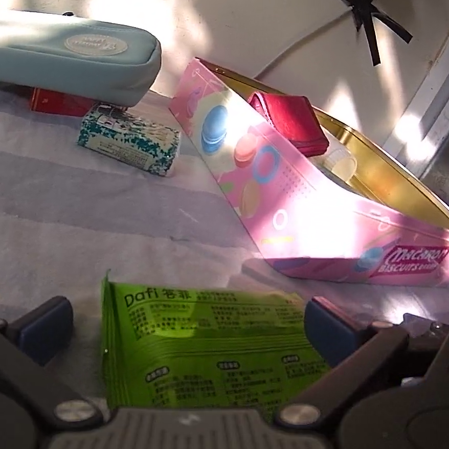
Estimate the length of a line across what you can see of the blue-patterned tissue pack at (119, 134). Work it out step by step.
True size: about 7.5 cm
Opposite edges: (81, 120), (176, 155)
Size in the image = sqrt((176 - 81)^2 + (155 - 120)^2) = 101 px
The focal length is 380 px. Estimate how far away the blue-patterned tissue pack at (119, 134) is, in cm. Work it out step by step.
Distance from the camera = focal length * true size / size in the image = 380 * 7.5 / 101 = 28.2 cm
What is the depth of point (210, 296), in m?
0.161
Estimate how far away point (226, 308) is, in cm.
15.8
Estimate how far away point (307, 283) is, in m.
0.257
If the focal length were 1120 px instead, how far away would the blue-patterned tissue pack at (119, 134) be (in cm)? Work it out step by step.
Distance from the camera = focal length * true size / size in the image = 1120 * 7.5 / 101 = 83.2 cm
